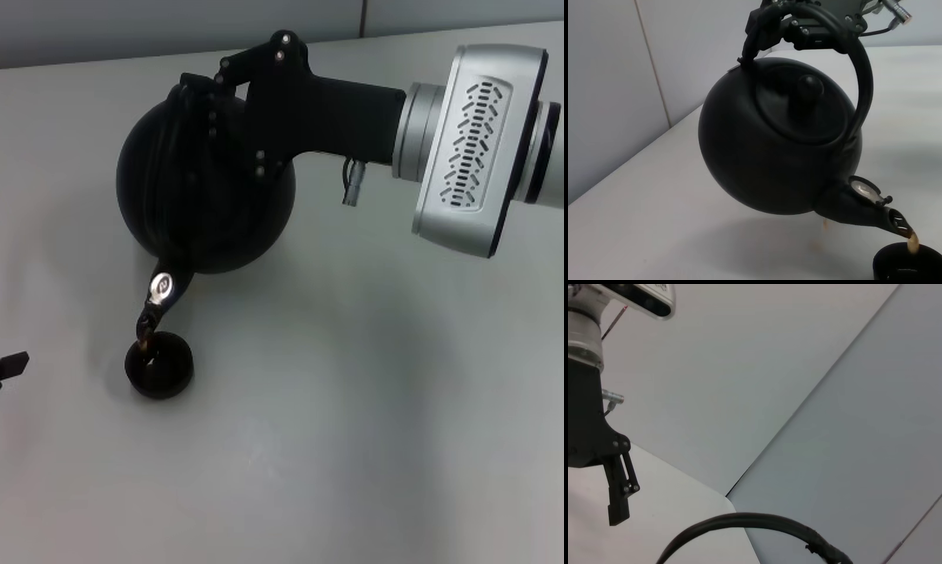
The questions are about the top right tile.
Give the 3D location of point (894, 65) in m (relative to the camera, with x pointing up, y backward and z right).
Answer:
(0.137, -0.734, 0.256)

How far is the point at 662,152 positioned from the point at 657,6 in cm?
21.7

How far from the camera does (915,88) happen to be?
2.051 ft

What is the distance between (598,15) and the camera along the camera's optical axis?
0.497 m

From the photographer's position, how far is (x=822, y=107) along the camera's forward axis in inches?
10.59

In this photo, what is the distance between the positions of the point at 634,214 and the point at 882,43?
65.2 centimetres

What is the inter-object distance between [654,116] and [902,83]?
1.311ft

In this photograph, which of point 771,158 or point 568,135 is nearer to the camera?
point 771,158

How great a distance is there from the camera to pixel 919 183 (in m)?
0.409

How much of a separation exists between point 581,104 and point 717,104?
11.38 inches

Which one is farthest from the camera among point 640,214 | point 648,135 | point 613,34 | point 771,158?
point 648,135

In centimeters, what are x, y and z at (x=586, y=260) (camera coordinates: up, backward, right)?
(-11.7, -37.8, -16.2)

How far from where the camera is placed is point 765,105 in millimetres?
260

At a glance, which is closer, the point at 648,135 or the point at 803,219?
the point at 803,219

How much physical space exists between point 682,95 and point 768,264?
393mm

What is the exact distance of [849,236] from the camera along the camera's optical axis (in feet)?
1.160

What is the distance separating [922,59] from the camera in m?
0.739

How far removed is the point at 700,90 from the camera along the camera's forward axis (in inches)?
27.77

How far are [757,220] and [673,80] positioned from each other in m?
0.329

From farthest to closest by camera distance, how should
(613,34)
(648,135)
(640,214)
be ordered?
(648,135) > (613,34) > (640,214)

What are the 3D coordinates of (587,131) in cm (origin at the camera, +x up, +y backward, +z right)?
(1.0, -49.9, -21.1)

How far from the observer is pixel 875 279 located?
0.924 ft
